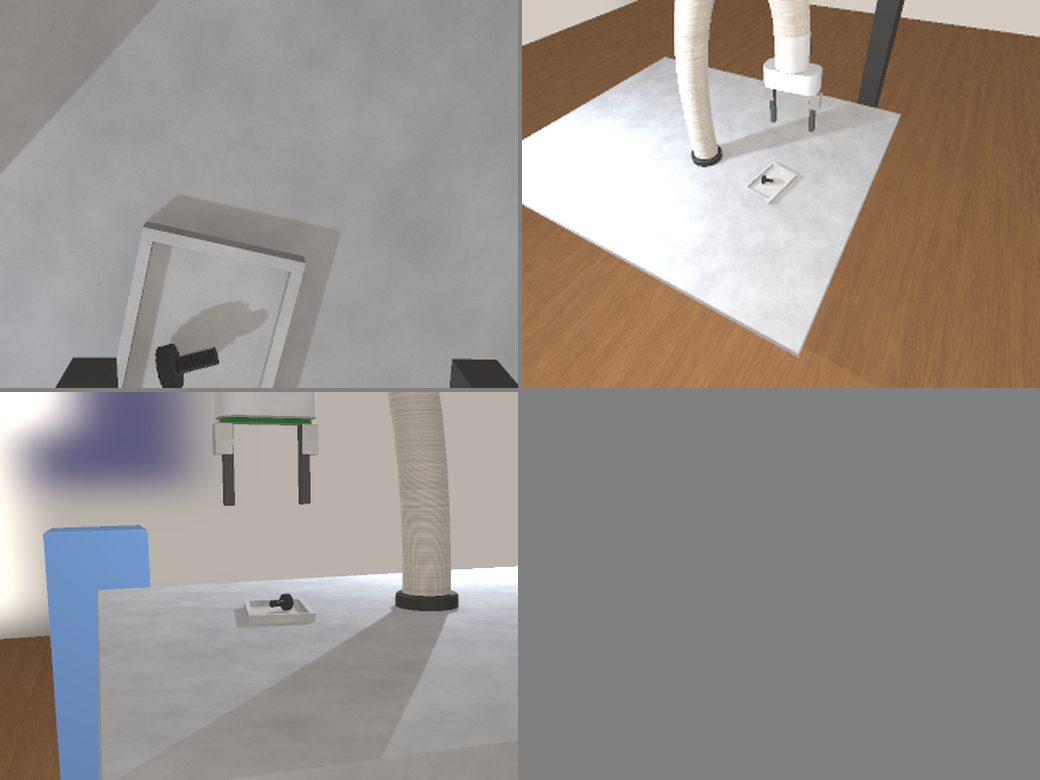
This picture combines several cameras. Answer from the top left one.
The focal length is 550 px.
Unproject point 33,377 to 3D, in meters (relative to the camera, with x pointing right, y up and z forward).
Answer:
(-0.130, -0.106, 0.313)

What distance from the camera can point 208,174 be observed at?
11.46 inches

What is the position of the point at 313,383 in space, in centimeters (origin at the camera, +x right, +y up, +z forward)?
(3.1, -10.9, 31.8)

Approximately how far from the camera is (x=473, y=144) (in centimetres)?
29.2

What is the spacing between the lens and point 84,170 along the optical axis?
28.9 cm

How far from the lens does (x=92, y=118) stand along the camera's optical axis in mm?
283

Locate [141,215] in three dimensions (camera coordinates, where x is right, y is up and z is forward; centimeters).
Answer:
(-6.3, -1.2, 29.5)

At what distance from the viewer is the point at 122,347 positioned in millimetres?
298

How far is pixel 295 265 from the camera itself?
0.29 m

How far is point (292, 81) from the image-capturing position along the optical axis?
0.28m

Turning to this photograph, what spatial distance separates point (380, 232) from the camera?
0.30 meters

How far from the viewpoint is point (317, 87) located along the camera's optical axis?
0.28 meters
